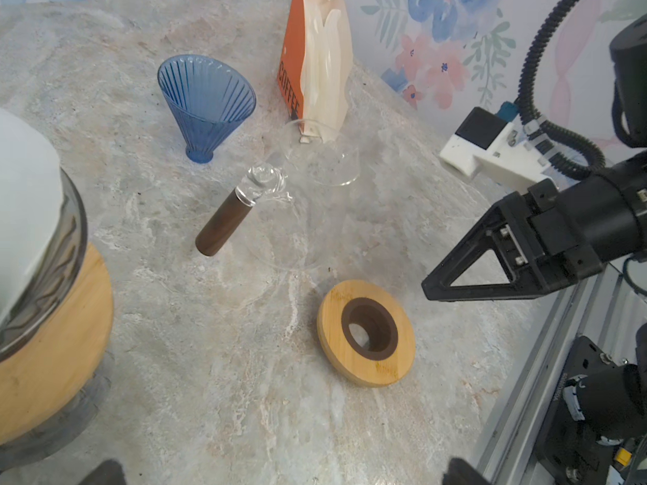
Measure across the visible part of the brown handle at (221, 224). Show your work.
Actual size ≈ 5.8 cm
Opposite edges: (200, 252), (241, 200)
Apparent size = √((241 − 200)² + (252 − 200)²) = 66 px
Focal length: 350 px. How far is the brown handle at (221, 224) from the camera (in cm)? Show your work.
Depth = focal length × actual size ÷ apparent size = 350 × 5.8 ÷ 66 = 30.8 cm
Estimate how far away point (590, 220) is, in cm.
23.2
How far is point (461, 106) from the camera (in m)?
0.626
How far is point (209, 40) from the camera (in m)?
0.527
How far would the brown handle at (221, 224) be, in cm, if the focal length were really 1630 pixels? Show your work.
Depth = focal length × actual size ÷ apparent size = 1630 × 5.8 ÷ 66 = 143.2 cm
